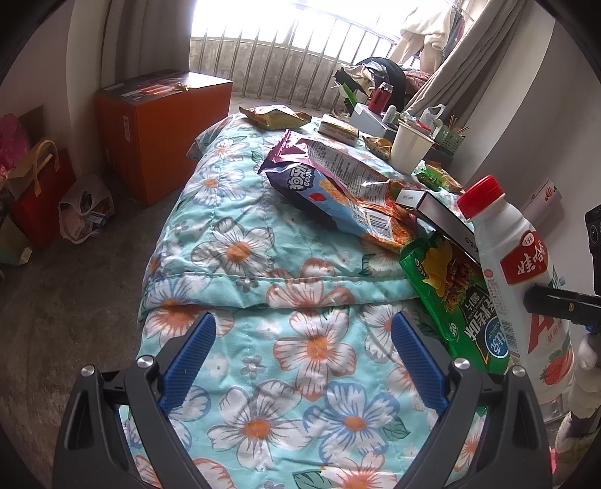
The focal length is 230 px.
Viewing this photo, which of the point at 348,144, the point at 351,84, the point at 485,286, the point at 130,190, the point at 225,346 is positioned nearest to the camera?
the point at 225,346

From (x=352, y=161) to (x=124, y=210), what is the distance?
91.9cm

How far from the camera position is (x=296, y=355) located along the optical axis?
159 mm

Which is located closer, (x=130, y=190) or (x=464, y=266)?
(x=464, y=266)

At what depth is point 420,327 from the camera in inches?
8.06

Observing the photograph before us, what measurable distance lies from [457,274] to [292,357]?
0.232m

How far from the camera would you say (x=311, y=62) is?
149.4cm

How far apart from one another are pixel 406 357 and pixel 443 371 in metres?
0.028

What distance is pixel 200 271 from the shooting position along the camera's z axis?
16.8 centimetres

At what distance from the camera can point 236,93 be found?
5.256 ft

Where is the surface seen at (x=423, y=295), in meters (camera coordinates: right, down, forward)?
(0.120, 0.041, 0.200)

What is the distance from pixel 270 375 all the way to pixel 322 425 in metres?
0.054

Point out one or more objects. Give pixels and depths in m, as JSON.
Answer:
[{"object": "floral quilt", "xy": [263, 263], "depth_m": 0.193}, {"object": "cluttered desk", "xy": [379, 113], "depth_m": 1.024}, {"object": "orange box", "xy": [162, 128], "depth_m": 0.599}, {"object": "green chip bag", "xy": [451, 293], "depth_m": 0.235}, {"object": "purple snack bag", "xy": [331, 184], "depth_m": 0.243}]

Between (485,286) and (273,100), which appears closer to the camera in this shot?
(485,286)

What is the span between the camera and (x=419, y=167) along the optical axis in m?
0.447

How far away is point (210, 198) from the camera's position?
212 millimetres

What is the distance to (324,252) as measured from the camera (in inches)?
8.44

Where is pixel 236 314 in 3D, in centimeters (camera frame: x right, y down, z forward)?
(-4.8, 4.6, 16.7)
